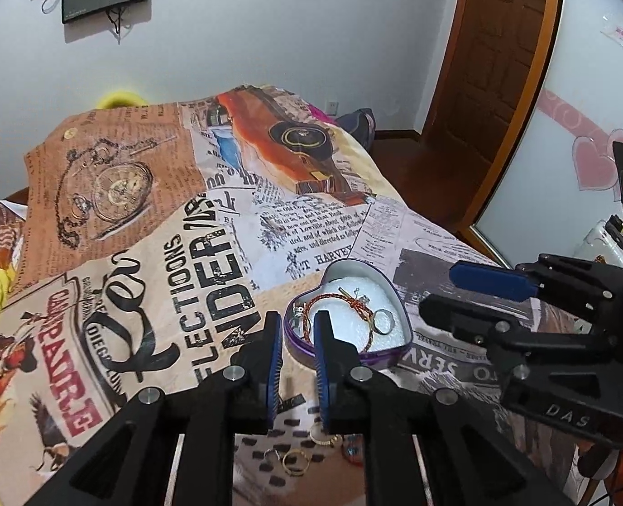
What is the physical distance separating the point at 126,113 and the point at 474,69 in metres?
1.928

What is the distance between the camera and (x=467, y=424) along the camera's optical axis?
0.055 m

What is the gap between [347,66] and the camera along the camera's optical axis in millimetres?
1371

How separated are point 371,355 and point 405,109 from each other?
2123mm

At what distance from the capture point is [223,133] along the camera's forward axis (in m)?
0.578

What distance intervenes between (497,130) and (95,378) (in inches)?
79.56

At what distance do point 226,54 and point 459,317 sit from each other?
140.4cm

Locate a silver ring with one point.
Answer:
[383, 322]

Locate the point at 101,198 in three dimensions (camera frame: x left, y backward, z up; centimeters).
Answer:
(37.3, -38.5, 9.6)

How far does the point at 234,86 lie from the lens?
1174 millimetres

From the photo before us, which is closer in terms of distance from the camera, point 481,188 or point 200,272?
point 200,272

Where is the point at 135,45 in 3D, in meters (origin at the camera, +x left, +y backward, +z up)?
(0.745, -0.759, 0.899)

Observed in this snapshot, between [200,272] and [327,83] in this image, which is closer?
[200,272]

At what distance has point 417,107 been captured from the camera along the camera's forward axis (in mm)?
1861

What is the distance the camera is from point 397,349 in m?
0.187

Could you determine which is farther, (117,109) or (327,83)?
(327,83)

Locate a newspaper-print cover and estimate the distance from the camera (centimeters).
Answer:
(190, 275), 23.7 centimeters

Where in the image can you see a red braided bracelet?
[325, 298]

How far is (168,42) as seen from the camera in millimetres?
839

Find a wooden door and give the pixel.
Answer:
[502, 49]

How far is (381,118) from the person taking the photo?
5.914 ft

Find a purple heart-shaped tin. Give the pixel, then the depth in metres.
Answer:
(389, 351), 0.186 metres
